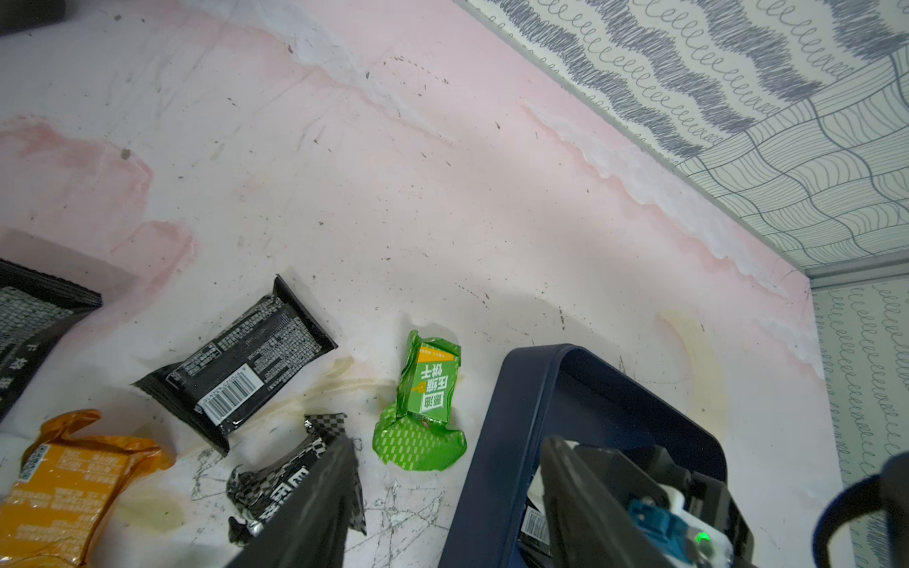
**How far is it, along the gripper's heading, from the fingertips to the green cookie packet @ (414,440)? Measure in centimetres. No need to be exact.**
7 cm

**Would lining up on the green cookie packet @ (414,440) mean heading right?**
No

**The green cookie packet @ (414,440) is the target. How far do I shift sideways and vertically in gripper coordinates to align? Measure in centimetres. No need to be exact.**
Left: 2 cm; down: 8 cm

